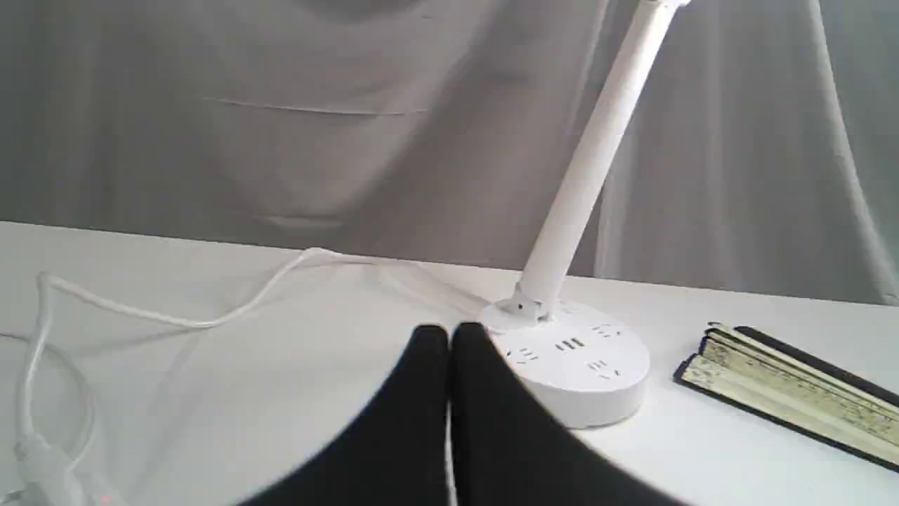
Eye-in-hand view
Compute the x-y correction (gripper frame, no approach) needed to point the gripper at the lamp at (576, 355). right by 0.106 m, down by 0.201 m
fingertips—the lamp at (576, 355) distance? 0.393 m
